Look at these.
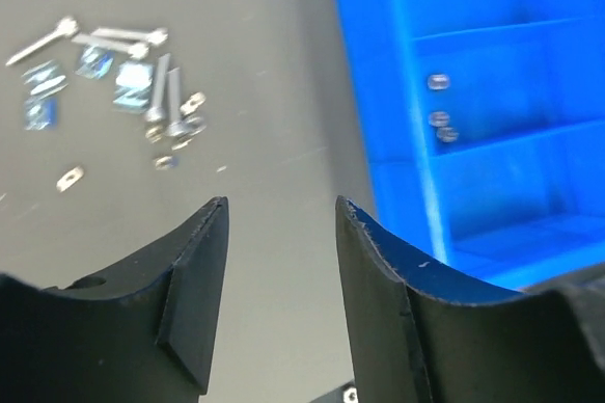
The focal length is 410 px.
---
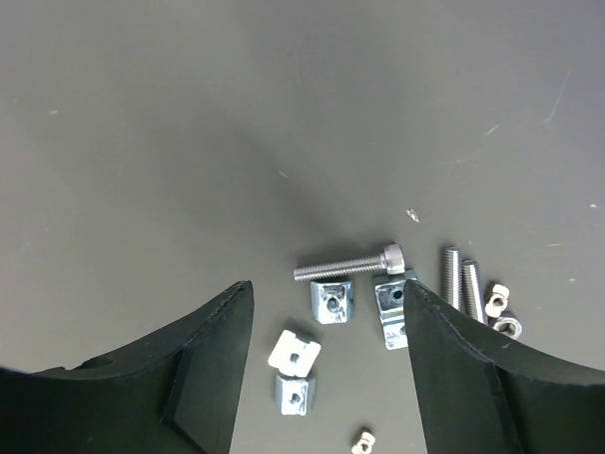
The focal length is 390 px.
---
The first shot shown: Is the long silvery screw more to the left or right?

Left

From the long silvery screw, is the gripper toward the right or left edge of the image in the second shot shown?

Left

